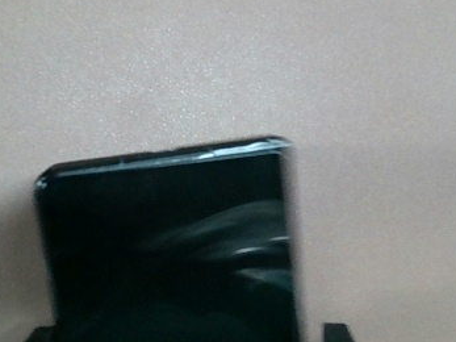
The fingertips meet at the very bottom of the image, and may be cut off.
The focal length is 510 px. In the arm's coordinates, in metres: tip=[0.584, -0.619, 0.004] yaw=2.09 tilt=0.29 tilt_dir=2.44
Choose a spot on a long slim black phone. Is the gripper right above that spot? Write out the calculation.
Long slim black phone: pixel (176, 301)
Spot straight below the gripper: (194, 340)
Gap right in the image: about -0.010 m
Gap up in the image: about 0.019 m
Image right, in the arm's axes = (cos(yaw), sin(yaw)) = (cos(2.09), sin(2.09)) = (-0.496, 0.868)
Image up, in the arm's axes = (-sin(yaw), cos(yaw)) = (-0.868, -0.496)
Move = gap right * image right + gap up * image up = -0.010 * (-0.496, 0.868) + 0.019 * (-0.868, -0.496) = (-0.012, -0.018) m
New position = tip + move = (0.584, -0.619) + (-0.012, -0.018) = (0.572, -0.637) m
Length of the move = sqrt((-0.012)^2 + (-0.018)^2) = 0.022 m
Lined up (within 0.02 m)? 0.022 >= 0.02, so no
